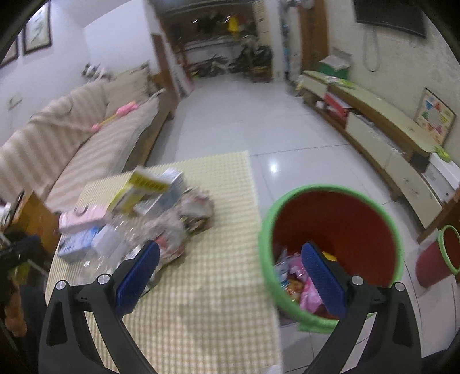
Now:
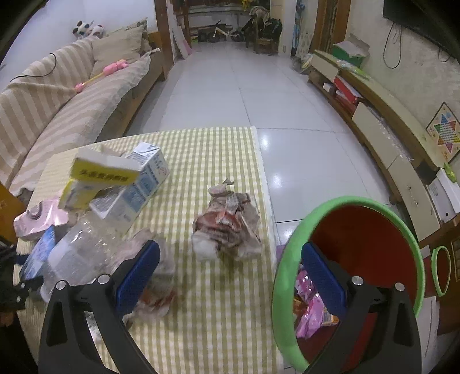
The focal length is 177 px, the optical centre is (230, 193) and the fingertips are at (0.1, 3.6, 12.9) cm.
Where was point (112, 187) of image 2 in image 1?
[152, 194]
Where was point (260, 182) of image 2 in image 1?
[255, 192]
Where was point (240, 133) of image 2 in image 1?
[236, 156]
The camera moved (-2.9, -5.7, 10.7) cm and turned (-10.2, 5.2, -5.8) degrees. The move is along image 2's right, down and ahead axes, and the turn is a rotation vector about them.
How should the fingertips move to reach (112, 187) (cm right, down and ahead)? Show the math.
In image 1: (152, 194)
Lens distortion: large, but it has little effect on this depth
Corrected for the turn = (152, 194) rotated by (10.2, -5.2, 5.8) degrees = (132, 152)
Shift in y = 152 - 187 = -35 px
Pixels from centre = 152 - 193 = -41 px
Depth = (focal length * move down - pixels from centre * move ahead) / shift = (177 * (-5.7) - (-41) * 10.7) / (-35) = (-1008.9 - (-438.7)) / (-35) = -570.2 / (-35) = 16.3 cm
Right of the camera ≈ -13.1 cm
Down from the camera ≈ -0.6 cm
Offset = (right, down, depth) - fingertips = (-13.1, -0.6, 16.3) - (0.1, 3.6, 12.9) = (-13.2, -4.2, 3.4) cm
Between the fingers? no
